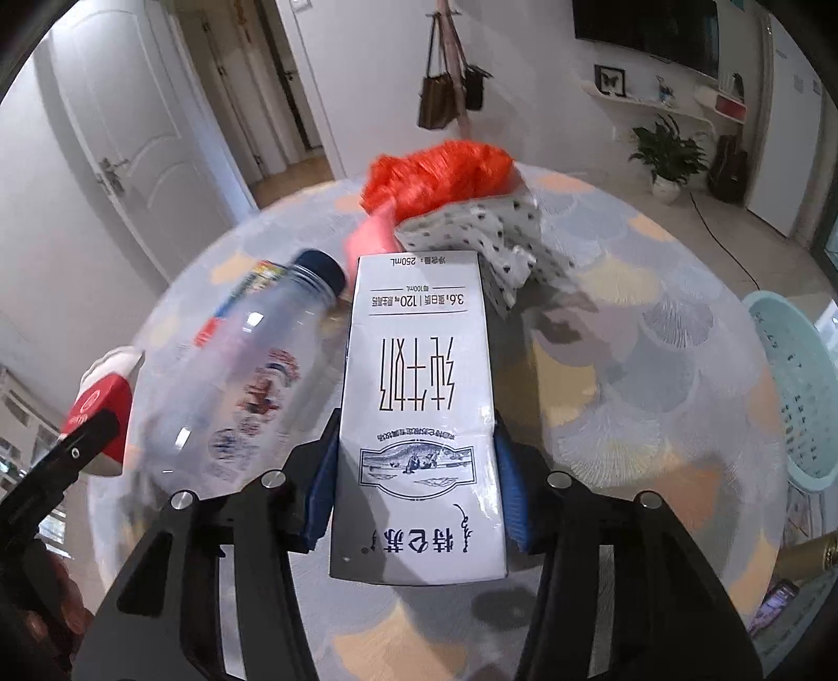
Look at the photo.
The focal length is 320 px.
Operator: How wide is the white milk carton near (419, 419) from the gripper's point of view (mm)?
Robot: 52 millimetres
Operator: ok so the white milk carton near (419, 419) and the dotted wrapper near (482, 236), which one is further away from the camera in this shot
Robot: The dotted wrapper
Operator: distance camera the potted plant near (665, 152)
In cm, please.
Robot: 114.2 centimetres
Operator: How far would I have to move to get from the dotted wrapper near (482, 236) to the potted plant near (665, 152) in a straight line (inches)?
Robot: 76.1 inches
